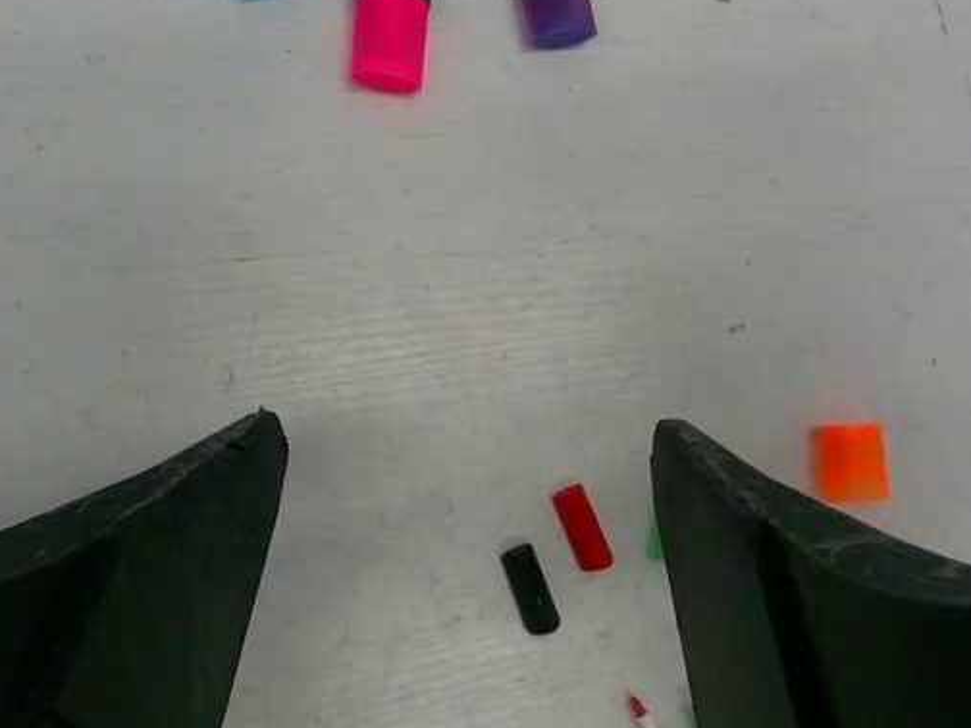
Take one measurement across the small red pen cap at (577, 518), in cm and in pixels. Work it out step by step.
Actual span ≈ 3.2 cm
Opposite edges: (565, 488), (599, 569)
Span in the image = sqrt((599 - 565)^2 + (569 - 488)^2) = 88 px
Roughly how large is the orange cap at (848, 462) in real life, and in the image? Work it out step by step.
Actual span ≈ 3.1 cm
Opposite edges: (845, 425), (852, 502)
Span in the image = sqrt((852 - 845)^2 + (502 - 425)^2) = 77 px
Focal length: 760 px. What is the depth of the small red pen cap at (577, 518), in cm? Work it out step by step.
Distance from the camera = focal length * actual span / span in the image = 760 * 3.2 / 88 = 27.6 cm
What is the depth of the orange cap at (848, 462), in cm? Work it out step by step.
Distance from the camera = focal length * actual span / span in the image = 760 * 3.1 / 77 = 30.6 cm
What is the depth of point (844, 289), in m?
0.316
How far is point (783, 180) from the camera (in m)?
0.315
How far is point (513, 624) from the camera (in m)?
0.272
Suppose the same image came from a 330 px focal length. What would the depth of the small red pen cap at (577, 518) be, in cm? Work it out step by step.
Distance from the camera = focal length * actual span / span in the image = 330 * 3.2 / 88 = 12.0 cm
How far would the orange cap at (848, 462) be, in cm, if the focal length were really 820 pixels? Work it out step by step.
Distance from the camera = focal length * actual span / span in the image = 820 * 3.1 / 77 = 33.0 cm
